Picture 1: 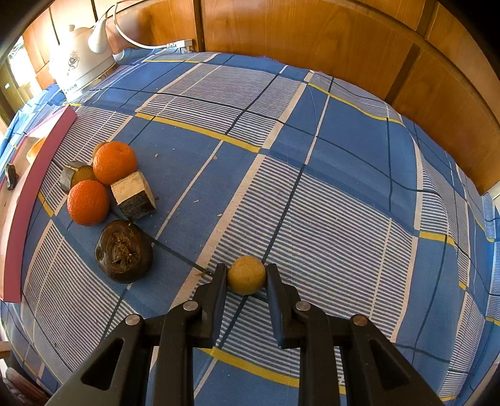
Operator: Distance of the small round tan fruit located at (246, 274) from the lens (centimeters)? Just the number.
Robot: 10.7
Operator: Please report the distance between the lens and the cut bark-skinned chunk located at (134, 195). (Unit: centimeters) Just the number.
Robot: 11.4
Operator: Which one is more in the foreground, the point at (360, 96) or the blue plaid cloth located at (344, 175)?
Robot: blue plaid cloth located at (344, 175)
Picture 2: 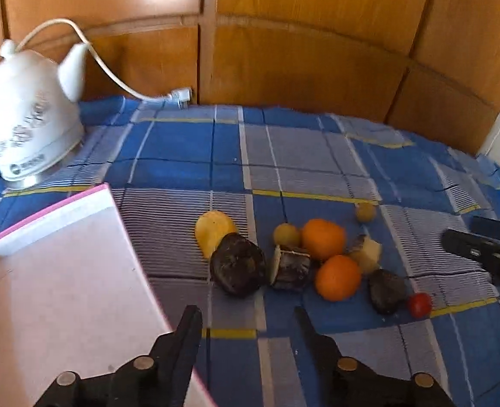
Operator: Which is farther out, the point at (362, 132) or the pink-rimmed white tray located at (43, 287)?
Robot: point at (362, 132)
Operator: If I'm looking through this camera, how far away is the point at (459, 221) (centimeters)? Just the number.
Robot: 33.1
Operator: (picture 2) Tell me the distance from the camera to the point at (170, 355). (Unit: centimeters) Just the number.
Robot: 7.3
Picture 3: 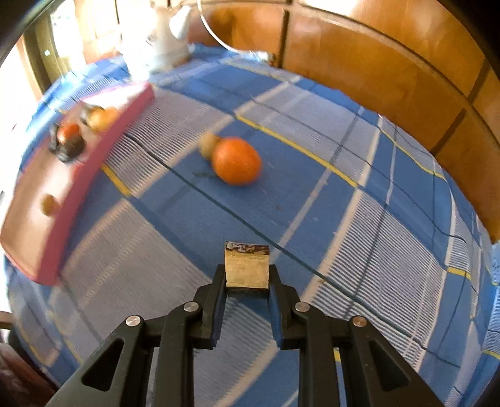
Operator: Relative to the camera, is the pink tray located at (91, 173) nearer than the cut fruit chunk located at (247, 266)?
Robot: Nope.
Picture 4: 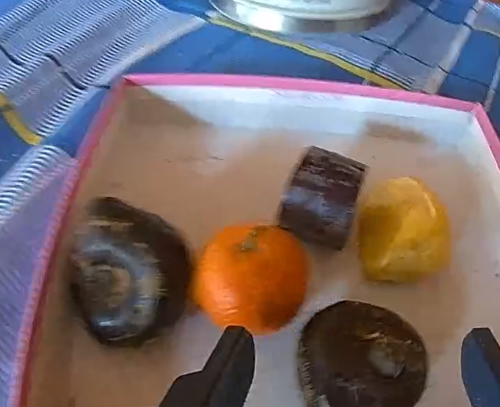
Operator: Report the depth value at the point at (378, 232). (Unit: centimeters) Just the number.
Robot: 16.4
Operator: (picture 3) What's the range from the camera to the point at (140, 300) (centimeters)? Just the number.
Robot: 12.0
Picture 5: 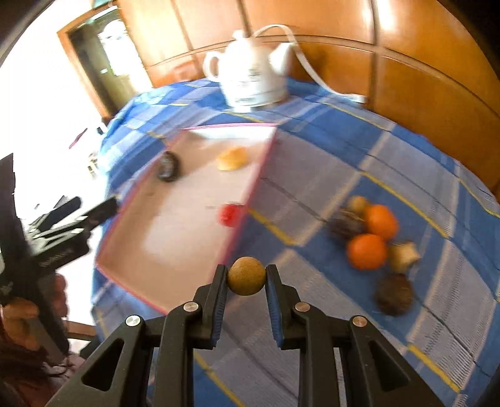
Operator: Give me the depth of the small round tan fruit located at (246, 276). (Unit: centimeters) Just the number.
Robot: 10.8
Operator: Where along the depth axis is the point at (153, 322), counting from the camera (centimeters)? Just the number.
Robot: 6.9
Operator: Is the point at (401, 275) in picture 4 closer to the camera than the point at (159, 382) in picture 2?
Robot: Nope.
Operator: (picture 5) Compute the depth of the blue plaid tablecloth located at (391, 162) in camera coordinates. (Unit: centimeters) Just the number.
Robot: 23.4
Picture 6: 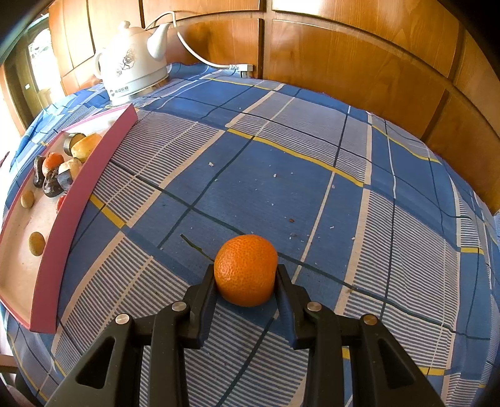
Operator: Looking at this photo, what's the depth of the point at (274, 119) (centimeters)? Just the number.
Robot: 22.9
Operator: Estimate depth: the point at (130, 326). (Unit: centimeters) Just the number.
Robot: 6.0
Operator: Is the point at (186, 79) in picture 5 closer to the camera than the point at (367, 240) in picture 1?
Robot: Nope.
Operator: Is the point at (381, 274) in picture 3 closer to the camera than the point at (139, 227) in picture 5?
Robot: Yep.
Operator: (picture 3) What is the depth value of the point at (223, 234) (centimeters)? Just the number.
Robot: 15.1
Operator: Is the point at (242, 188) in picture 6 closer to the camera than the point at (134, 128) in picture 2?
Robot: Yep.
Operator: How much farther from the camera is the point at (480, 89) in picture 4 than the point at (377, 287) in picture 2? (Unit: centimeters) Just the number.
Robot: 5.6
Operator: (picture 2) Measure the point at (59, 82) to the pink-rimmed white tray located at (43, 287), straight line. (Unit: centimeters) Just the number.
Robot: 25.1
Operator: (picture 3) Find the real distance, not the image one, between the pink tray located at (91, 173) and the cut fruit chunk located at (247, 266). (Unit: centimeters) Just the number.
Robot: 19.3
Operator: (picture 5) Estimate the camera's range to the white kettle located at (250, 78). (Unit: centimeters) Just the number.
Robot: 31.7
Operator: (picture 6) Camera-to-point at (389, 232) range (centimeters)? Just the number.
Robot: 14.4
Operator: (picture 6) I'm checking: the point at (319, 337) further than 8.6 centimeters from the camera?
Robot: Nope.
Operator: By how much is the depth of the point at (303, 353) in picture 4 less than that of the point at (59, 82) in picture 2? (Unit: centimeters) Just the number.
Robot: 11.8
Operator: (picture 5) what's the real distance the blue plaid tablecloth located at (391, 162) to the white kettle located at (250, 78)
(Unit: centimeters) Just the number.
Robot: 30.9
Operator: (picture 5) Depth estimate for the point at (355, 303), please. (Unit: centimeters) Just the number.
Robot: 15.4
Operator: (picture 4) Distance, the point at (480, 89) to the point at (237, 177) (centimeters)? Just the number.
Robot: 18.8
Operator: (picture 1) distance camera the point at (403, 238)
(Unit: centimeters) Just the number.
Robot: 13.5
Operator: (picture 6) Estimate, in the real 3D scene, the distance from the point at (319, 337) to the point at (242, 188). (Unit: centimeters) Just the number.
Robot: 13.2
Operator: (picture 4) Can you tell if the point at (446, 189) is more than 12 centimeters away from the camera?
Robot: Yep.
